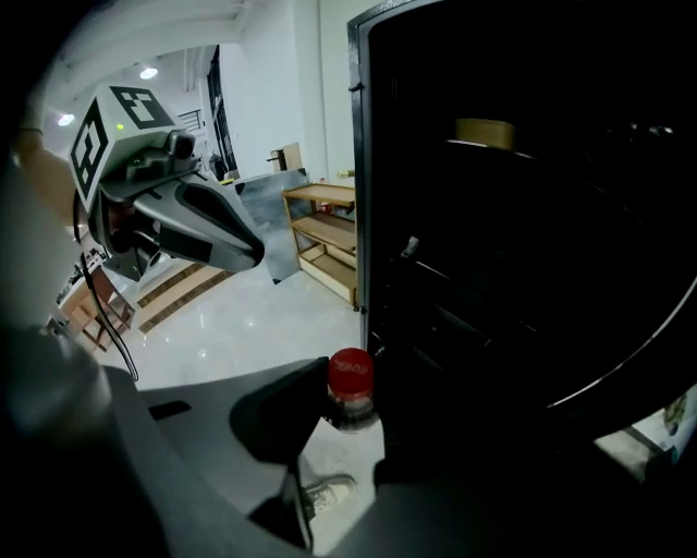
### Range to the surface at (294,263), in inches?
55.8

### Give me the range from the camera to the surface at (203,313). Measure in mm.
1128

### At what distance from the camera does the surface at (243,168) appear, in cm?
213.3

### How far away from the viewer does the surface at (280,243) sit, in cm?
123.4

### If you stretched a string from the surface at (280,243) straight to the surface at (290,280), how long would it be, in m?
0.341

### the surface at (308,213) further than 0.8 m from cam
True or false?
true

